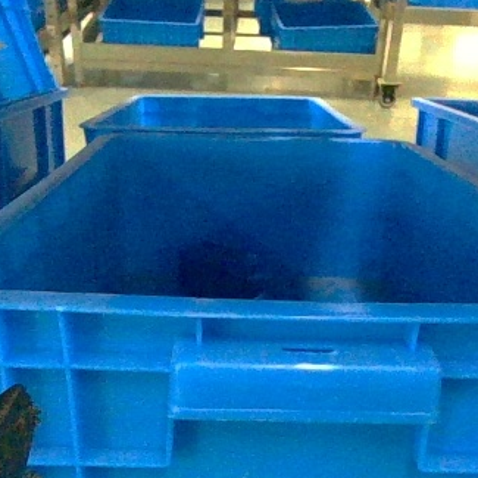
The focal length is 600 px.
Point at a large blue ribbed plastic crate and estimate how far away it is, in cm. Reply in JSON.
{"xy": [178, 109], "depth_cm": 102.0}
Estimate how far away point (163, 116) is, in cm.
101.7
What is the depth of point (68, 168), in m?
0.46
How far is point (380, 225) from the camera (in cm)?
62.5
